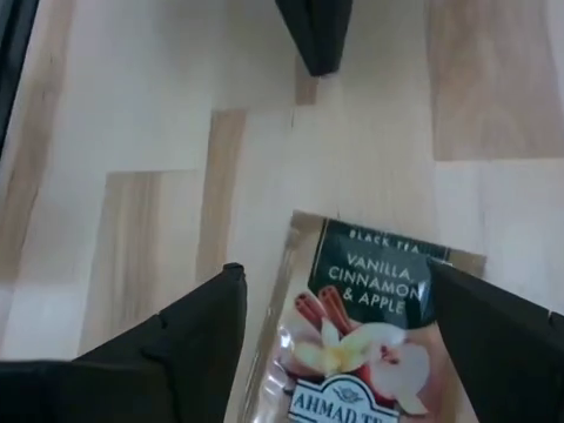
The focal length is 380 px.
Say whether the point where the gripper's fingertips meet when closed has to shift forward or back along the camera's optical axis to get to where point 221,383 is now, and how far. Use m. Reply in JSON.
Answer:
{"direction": "back", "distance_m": 0.024}

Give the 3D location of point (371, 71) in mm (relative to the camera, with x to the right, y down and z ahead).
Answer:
(35, -55, 148)

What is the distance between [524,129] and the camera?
0.424 ft

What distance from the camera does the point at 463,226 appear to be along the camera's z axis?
0.12 metres

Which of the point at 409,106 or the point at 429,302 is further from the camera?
the point at 409,106

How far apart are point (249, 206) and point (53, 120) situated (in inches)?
3.95

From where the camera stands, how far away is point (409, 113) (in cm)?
14.0

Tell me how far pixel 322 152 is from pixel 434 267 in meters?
0.06

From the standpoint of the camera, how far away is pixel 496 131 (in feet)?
0.43

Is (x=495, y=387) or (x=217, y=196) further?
(x=217, y=196)

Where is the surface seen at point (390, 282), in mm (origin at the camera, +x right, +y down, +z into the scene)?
(34, 22, 118)

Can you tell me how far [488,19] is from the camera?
0.473ft

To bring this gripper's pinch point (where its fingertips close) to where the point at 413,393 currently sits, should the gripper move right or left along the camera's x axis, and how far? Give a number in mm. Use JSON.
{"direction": "right", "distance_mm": 22}

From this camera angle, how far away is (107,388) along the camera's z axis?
0.04 metres

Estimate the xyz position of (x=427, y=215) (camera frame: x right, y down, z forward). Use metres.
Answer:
(0.050, 0.001, 0.128)

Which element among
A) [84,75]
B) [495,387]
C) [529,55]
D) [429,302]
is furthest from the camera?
[84,75]

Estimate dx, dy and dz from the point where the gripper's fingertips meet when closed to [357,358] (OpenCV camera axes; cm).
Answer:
(0.6, 2.5, 0.5)

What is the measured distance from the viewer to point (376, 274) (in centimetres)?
12.0

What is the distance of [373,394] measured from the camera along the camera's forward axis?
0.362 feet

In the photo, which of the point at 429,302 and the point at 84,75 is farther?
the point at 84,75

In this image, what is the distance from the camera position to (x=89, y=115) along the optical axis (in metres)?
0.17

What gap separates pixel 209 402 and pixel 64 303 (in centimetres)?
9.4

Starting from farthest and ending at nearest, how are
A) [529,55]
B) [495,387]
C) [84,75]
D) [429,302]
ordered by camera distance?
1. [84,75]
2. [529,55]
3. [429,302]
4. [495,387]

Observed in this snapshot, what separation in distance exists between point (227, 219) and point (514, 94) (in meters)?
0.11

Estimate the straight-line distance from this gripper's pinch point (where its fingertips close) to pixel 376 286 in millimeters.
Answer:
17

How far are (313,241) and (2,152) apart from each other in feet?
0.47

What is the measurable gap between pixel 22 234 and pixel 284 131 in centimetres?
11.2
